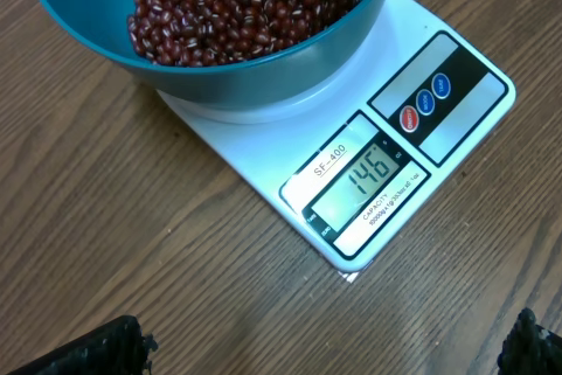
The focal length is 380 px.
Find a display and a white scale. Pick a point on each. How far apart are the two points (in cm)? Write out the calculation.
Display: at (359, 181), depth ≈ 21.2 cm
White scale: at (346, 152), depth ≈ 21.4 cm
Gap in the image plane ≈ 1.8 cm
Depth gap = 21.4 - 21.2 = 0.2 cm
Total distance = sqrt(gap in the image plane^2 + depth gap^2) = sqrt(1.8^2 + 0.2^2) = 1.8 cm
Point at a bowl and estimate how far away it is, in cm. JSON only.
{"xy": [250, 84], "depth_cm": 15.6}
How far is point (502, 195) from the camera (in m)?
0.223
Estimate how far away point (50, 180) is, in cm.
24.1
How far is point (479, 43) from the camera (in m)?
0.250
